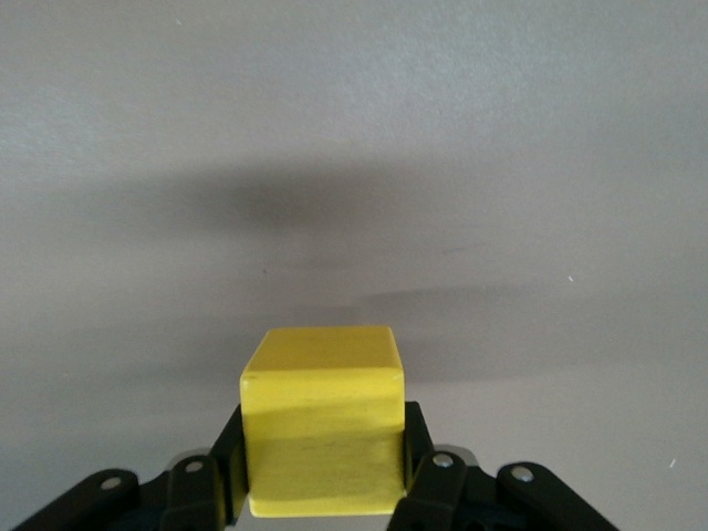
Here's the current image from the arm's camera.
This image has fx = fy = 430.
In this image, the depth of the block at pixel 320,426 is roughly 12.7 cm.
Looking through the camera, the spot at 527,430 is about 22.9 cm away.
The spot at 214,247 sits 20.4 cm from the camera.
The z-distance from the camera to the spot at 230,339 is 21.8 cm.
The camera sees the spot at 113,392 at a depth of 22.9 cm.
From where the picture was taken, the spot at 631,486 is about 23.8 cm away.
